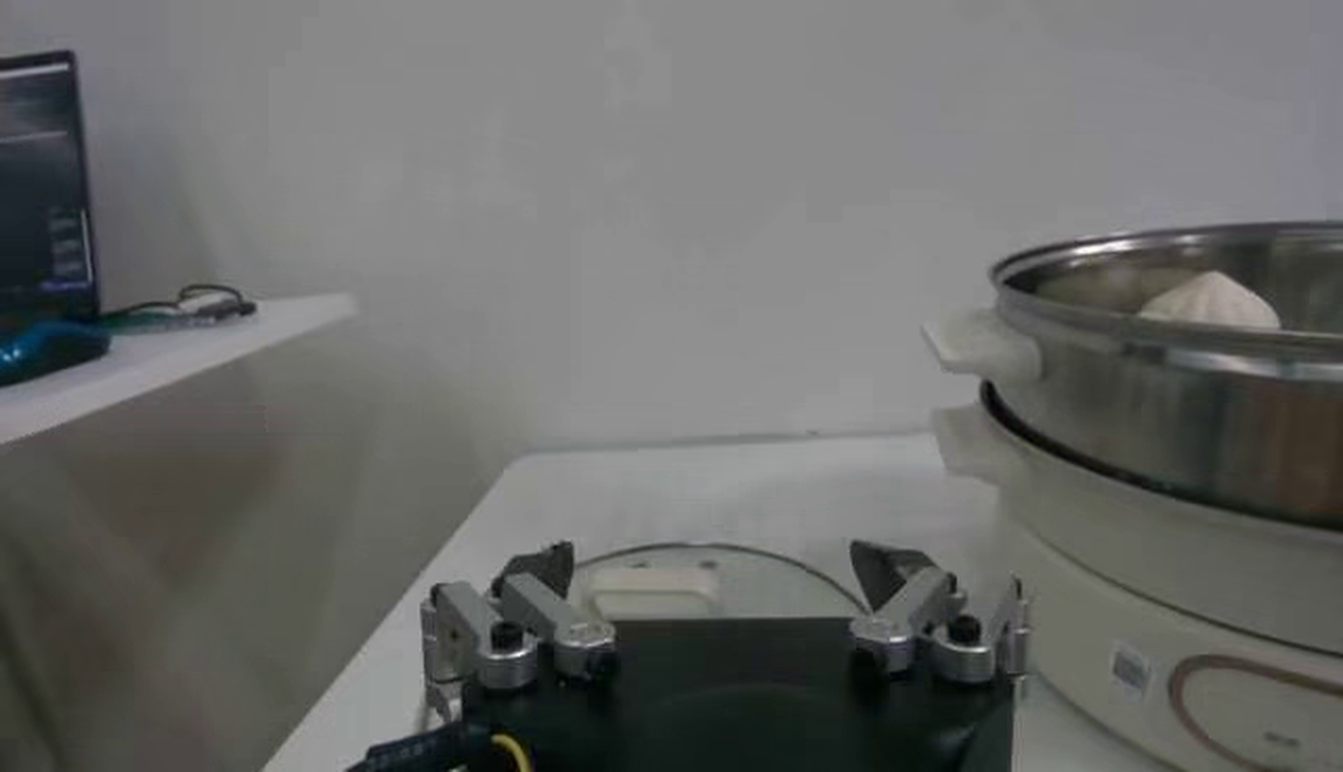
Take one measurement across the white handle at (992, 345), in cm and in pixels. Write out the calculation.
Physical size ~ 5.3 cm
Edges: (928, 345), (1037, 345)
Apparent size = 1037 - 928 = 109 px
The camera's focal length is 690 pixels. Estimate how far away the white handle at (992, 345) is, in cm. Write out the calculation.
Depth = focal length * physical size / apparent size = 690 * 5.3 / 109 = 33.6 cm
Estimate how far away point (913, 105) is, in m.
0.635
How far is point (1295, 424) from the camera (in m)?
0.242
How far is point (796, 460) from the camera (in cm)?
69.6
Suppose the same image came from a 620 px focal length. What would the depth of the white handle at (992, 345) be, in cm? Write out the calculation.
Depth = focal length * physical size / apparent size = 620 * 5.3 / 109 = 30.1 cm
